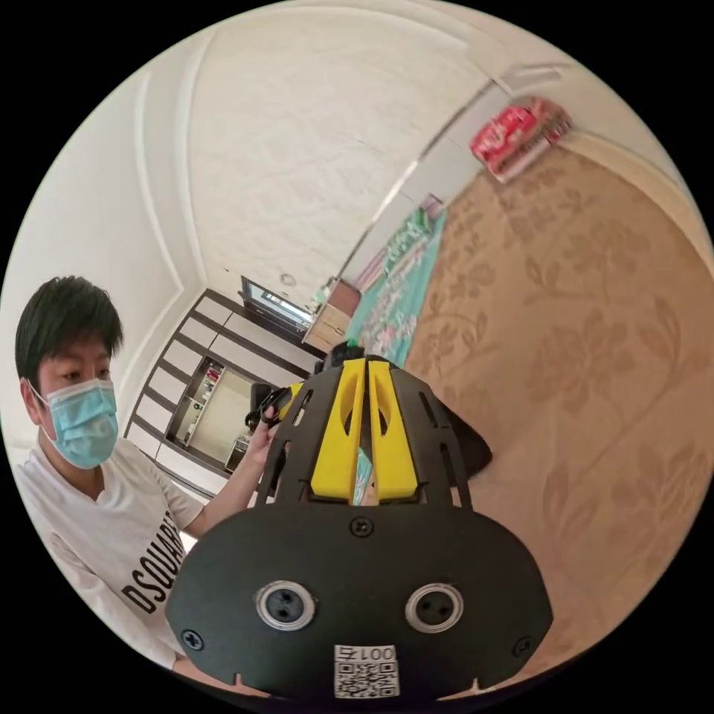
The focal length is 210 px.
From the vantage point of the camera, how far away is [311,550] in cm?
3.8

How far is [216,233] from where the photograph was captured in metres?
1.976

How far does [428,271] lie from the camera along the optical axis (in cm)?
86.0

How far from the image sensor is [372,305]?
4.964ft

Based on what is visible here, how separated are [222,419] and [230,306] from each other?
2.056m

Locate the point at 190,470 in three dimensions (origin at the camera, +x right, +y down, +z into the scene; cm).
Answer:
(-271.5, 170.1, 244.8)

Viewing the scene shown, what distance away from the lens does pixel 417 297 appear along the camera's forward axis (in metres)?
0.833

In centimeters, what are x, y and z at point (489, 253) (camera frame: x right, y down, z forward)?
(38.8, -32.6, 49.2)

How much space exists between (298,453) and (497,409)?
0.346m

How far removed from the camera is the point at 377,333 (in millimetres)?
1061

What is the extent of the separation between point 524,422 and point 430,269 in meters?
0.803

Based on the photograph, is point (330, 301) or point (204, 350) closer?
point (330, 301)

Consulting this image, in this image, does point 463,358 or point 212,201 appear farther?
point 212,201

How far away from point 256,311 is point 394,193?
3.098 meters

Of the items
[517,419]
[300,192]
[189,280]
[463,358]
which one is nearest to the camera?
[517,419]

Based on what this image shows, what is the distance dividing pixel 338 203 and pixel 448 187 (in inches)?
34.38

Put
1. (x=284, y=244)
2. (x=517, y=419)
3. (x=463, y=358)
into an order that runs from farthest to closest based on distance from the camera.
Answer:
(x=284, y=244) > (x=463, y=358) > (x=517, y=419)

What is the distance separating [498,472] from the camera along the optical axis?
236mm

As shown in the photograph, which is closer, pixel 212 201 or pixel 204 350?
pixel 212 201

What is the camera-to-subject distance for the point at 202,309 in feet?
10.386

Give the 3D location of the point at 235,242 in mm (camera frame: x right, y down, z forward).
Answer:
(-1524, -1518, 2063)

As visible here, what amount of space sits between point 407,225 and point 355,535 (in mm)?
1470

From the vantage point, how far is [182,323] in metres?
2.950
